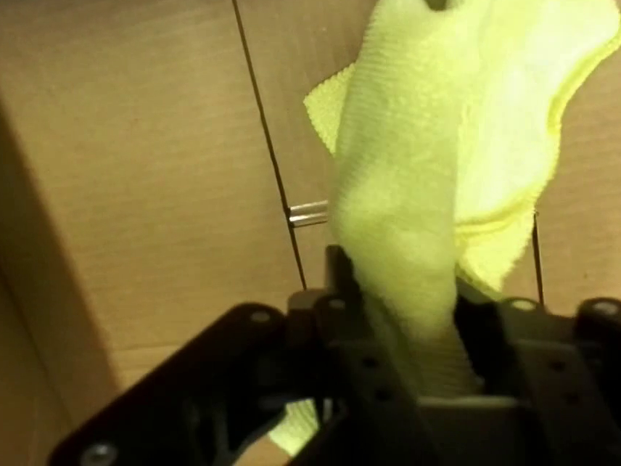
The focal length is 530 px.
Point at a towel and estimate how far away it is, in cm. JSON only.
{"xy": [444, 141], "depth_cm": 13.6}
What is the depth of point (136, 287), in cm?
28.6
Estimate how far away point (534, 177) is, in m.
0.178
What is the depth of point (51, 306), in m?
0.299
